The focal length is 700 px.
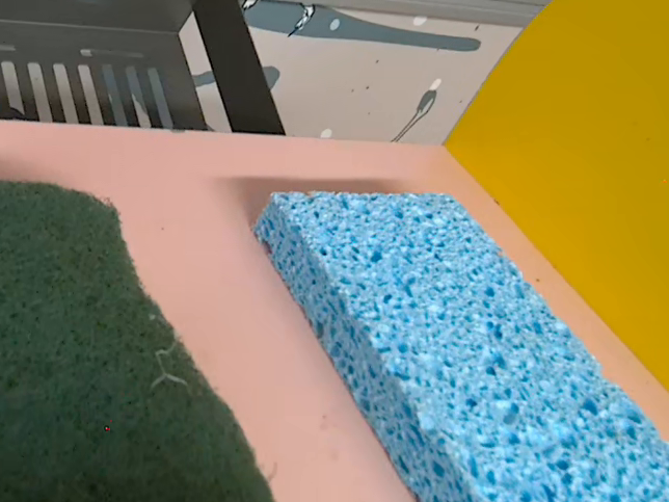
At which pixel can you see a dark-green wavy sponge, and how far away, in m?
[50,465], 0.106 m

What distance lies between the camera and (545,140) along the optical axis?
297mm

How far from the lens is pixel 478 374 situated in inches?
7.87

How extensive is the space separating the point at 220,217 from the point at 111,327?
3.55 inches

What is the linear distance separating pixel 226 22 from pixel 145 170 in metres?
0.17

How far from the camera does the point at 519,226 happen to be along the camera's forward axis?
30.6 centimetres

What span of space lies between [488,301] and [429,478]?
66 mm

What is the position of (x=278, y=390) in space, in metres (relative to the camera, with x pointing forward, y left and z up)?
(0.181, 0.015, -0.033)

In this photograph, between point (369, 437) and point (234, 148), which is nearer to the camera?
point (369, 437)

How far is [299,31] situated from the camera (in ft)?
1.71

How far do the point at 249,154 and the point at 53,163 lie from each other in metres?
0.08

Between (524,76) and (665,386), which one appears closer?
(665,386)

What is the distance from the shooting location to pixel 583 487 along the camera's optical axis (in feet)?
0.61

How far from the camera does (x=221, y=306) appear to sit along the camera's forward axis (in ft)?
0.63

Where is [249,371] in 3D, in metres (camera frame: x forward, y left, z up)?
(0.180, 0.022, -0.029)

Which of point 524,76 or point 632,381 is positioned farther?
point 524,76

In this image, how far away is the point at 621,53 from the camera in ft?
0.91

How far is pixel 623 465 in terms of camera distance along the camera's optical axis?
202mm
